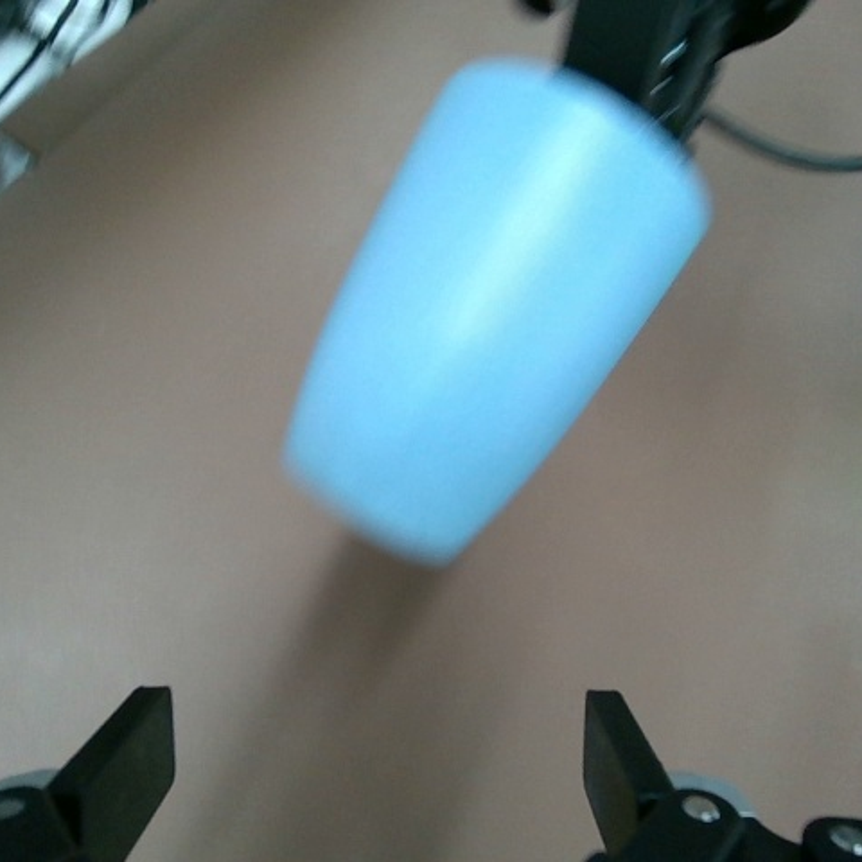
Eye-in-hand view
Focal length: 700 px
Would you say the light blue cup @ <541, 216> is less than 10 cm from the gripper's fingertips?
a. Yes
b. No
b. No

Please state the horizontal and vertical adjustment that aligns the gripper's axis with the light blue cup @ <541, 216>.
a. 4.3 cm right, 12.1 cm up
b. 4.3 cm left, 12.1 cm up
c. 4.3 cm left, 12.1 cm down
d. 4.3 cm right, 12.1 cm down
a. 4.3 cm right, 12.1 cm up

